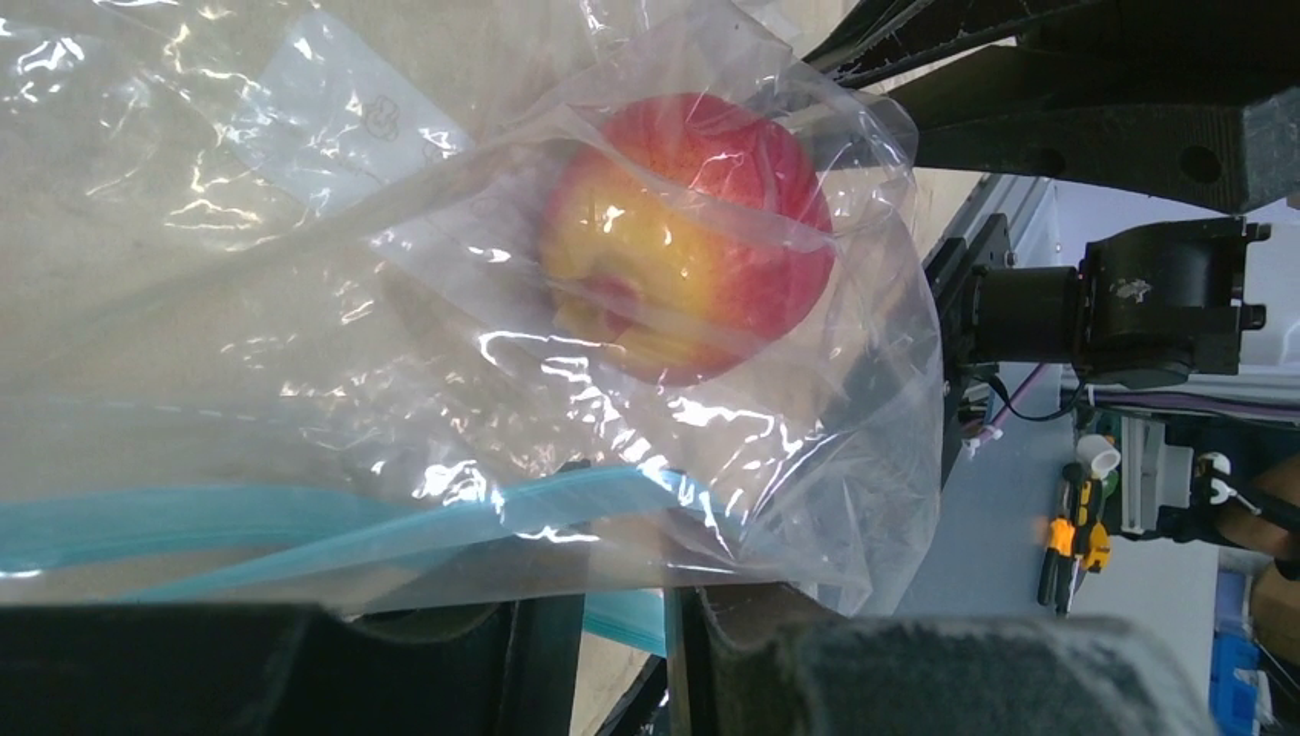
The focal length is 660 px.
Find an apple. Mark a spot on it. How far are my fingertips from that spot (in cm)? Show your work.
Where the fingertips would meet: at (625, 480), depth: about 14.8 cm
Apple: at (675, 292), depth: about 15.0 cm
Ahead = object depth - fingertip depth = 15.0 - 14.8 = 0.2 cm
Right of the fingertips: about 1.1 cm
Down from the fingertips: about -4.2 cm
Total distance = sqrt(ahead^2 + right^2 + down^2) = sqrt(0.2^2 + 1.1^2 + (-4.2)^2) = 4.3 cm
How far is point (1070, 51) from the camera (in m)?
0.14
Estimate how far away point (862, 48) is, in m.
0.16
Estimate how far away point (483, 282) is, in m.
0.17
